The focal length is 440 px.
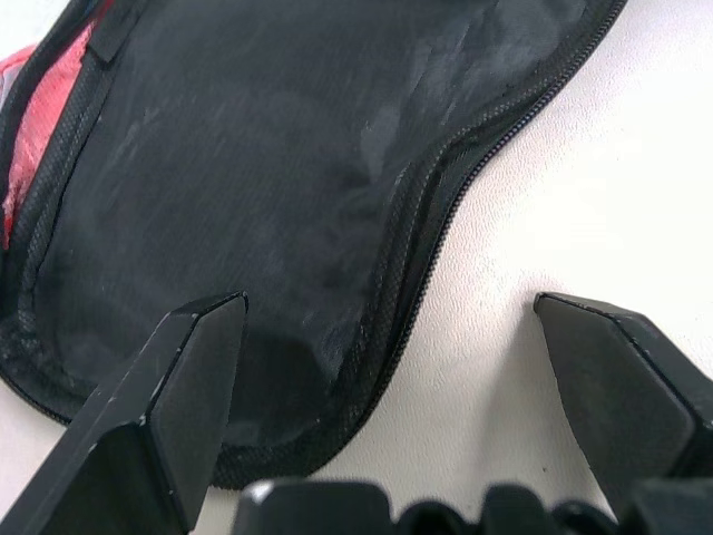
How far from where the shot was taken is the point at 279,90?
5.38 inches

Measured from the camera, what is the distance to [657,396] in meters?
0.064

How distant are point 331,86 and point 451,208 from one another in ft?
0.186

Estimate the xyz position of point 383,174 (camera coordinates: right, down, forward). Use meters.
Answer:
(0.007, -0.025, 0.118)

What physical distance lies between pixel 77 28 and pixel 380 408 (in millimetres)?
172

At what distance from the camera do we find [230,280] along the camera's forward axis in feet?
0.400

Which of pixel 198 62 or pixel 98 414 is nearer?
pixel 98 414

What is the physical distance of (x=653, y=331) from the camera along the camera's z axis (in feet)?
0.236

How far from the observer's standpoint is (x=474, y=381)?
0.103 m

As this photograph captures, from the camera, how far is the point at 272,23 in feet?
0.469

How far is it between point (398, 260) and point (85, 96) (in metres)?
0.132

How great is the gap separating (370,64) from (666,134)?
0.081 meters

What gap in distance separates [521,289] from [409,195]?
0.036m

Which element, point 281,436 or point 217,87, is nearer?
point 281,436

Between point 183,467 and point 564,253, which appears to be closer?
point 183,467

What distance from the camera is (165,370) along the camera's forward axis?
65 millimetres

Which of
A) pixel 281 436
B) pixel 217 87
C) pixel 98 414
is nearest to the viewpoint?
pixel 98 414

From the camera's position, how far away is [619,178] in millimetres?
111

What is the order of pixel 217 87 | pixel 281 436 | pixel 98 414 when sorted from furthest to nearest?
pixel 217 87, pixel 281 436, pixel 98 414

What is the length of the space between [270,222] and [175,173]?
0.133 ft

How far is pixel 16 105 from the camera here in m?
0.152

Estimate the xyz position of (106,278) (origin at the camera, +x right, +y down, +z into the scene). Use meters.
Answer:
(-0.078, 0.003, 0.135)

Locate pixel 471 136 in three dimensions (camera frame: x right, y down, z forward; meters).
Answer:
(0.029, -0.033, 0.111)
